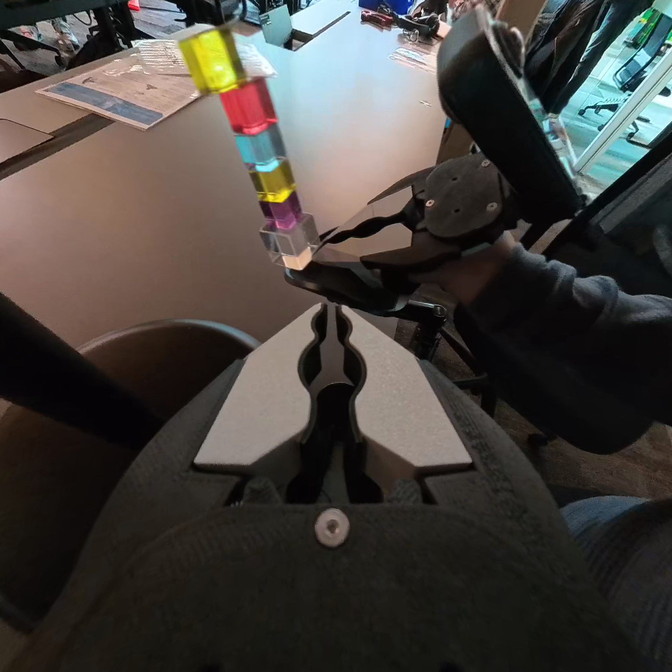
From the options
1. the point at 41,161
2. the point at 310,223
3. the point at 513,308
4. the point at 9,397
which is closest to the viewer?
the point at 9,397

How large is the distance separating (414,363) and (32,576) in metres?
0.268

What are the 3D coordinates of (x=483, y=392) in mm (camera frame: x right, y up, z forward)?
(564, -217, 1076)

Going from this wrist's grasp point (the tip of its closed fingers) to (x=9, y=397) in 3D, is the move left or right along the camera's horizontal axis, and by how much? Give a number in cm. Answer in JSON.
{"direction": "left", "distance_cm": 12.8}

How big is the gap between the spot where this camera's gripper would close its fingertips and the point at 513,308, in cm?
14.2

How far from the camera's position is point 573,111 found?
3523mm

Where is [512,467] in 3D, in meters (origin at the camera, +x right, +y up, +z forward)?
(0.040, -0.030, 0.064)

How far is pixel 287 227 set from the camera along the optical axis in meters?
0.224

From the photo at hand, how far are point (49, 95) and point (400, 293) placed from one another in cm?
73.7

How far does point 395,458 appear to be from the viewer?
0.066 m

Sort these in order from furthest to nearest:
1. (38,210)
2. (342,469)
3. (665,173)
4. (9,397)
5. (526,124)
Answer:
(665,173), (38,210), (342,469), (526,124), (9,397)

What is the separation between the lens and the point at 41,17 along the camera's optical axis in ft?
4.315

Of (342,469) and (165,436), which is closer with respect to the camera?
(165,436)

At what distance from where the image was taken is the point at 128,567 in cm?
4.8

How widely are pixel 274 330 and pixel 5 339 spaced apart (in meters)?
0.236

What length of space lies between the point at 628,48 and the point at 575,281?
576.2 cm

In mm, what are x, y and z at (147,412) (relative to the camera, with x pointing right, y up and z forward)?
(-128, -52, 191)

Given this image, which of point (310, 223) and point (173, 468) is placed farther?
point (310, 223)

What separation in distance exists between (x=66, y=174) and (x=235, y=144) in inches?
10.24

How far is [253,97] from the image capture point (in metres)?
0.144

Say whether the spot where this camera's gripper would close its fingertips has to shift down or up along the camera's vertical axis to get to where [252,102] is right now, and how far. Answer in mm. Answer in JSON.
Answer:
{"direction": "up", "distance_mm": 104}

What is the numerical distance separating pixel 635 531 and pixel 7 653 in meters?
0.434

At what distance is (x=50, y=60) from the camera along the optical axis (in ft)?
7.218

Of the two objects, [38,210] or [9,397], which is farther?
[38,210]

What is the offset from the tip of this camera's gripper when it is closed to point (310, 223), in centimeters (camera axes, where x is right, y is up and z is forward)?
(-2.2, 8.1, 8.8)

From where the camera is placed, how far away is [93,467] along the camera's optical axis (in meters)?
0.207

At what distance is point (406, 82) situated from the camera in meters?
0.842
